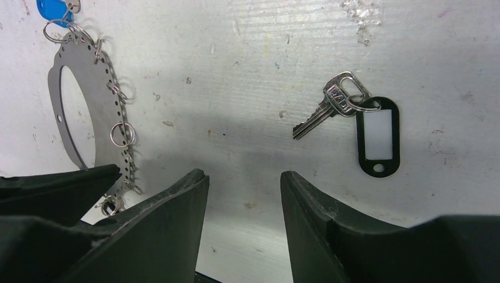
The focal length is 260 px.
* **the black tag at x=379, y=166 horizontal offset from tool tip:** Right by 8.2 centimetres
